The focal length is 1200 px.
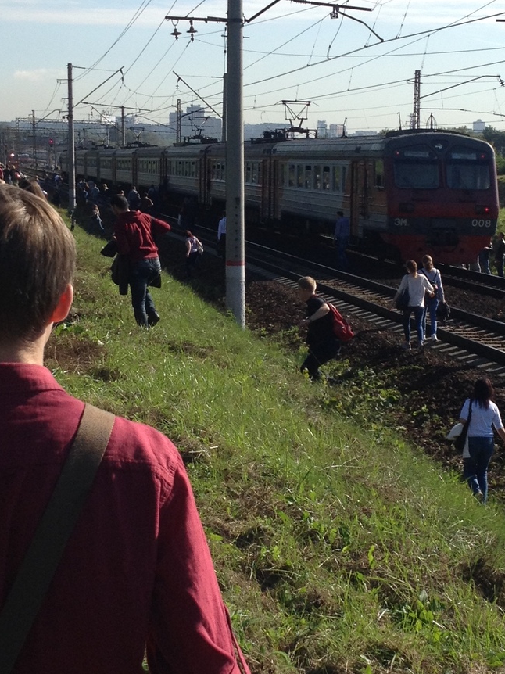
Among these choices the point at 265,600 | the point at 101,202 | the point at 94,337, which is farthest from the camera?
the point at 101,202

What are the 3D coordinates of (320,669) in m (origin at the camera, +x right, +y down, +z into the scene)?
(0.32, 1.53, 5.52)

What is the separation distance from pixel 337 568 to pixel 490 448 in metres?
4.49

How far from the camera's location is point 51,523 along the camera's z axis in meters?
1.70

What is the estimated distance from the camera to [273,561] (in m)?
6.88

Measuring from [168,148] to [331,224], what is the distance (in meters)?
16.8

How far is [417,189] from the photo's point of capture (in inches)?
973

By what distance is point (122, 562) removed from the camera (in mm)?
1754

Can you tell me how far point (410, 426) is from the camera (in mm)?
14779

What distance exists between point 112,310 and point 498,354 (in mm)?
5753

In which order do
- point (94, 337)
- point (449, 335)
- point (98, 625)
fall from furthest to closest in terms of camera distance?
point (449, 335)
point (94, 337)
point (98, 625)

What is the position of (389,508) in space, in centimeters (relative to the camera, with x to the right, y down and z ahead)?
(103, 128, 891)

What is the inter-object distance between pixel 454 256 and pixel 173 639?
24.1 m

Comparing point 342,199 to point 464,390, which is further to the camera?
point 342,199

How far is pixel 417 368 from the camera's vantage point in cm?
1719

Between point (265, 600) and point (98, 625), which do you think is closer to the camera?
point (98, 625)

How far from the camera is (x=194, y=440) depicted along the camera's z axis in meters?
8.98

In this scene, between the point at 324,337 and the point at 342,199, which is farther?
the point at 342,199

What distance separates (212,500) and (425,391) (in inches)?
346

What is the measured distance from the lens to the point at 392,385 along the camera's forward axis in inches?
656

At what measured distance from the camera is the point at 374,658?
574cm

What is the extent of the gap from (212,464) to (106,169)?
56.1 meters

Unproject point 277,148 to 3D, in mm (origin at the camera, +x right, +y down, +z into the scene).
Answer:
(702, -5321, 33645)
